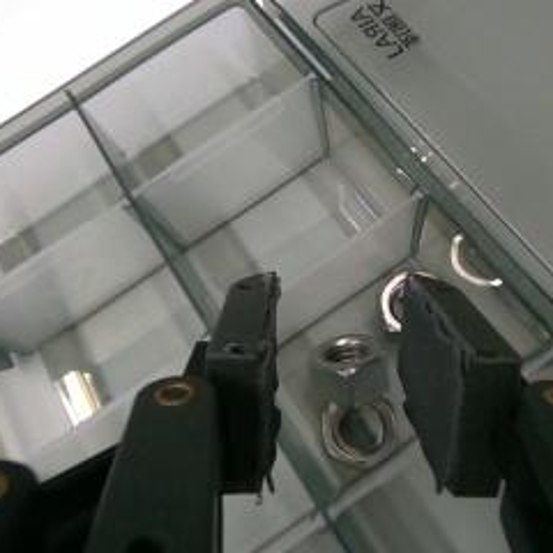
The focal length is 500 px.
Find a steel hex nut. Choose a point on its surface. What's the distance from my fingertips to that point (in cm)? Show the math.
Where the fingertips would meet: pixel (329, 305), depth ≈ 11.2 cm
Steel hex nut: pixel (346, 355), depth ≈ 13.6 cm
Ahead = object depth - fingertip depth = 13.6 - 11.2 = 2.4 cm
Right of the fingertips ≈ 0.7 cm
Down from the fingertips ≈ 1.5 cm
Distance = √(ahead² + right² + down²) = √(2.4² + 0.7² + 1.5²) = 2.9 cm
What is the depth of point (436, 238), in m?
0.158
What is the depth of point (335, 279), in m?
0.143
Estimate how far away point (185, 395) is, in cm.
6.8
